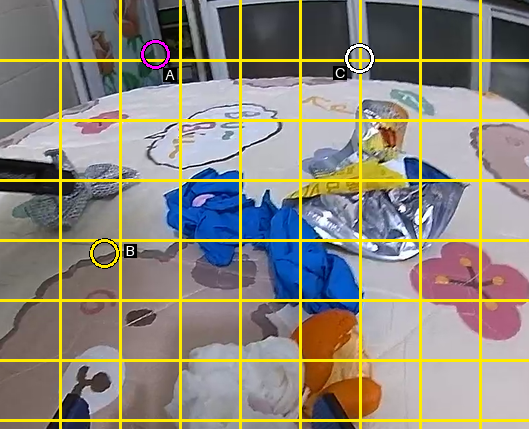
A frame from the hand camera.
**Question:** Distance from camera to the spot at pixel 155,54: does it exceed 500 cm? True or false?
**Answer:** false

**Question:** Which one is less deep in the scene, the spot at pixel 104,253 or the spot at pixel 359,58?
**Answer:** the spot at pixel 104,253

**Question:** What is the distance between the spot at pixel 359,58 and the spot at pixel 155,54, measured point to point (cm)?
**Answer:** 157.1 cm

